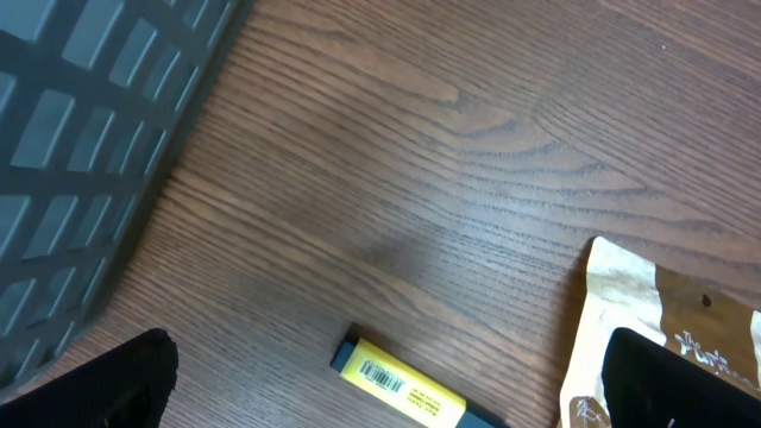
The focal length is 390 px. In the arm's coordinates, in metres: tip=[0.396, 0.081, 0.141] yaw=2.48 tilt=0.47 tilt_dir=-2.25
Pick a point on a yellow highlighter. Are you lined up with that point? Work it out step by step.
Yellow highlighter: pixel (365, 364)
Where the gripper would land: (378, 273)
Error right in the picture ≈ -0.007 m
Error up in the picture ≈ -0.051 m
Picture right, in the arm's axes = (cos(yaw), sin(yaw)) = (cos(2.48), sin(2.48)) = (-0.789, 0.614)
Picture up, in the arm's axes = (-sin(yaw), cos(yaw)) = (-0.614, -0.789)
Move = error right * picture right + error up * picture up = -0.007 * (-0.789, 0.614) + (-0.051) * (-0.614, -0.789) = (0.037, 0.036) m
Target = tip + move = (0.396, 0.081) + (0.037, 0.036) = (0.433, 0.117) m
Distance to move = sqrt(0.037^2 + 0.036^2) = 0.052 m
Lined up (within 0.02 m)? 0.052 >= 0.02, so no
